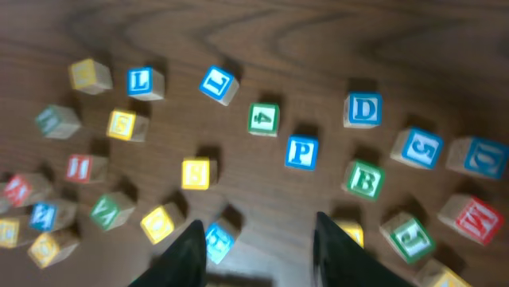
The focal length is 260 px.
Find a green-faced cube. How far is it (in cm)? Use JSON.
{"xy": [264, 112], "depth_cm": 26.8}
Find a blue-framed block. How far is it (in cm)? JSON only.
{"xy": [303, 147], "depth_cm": 25.9}
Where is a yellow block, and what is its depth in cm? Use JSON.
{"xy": [156, 223], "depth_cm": 28.0}
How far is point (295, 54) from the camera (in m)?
0.297
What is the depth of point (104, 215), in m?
0.290
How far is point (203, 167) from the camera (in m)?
0.275
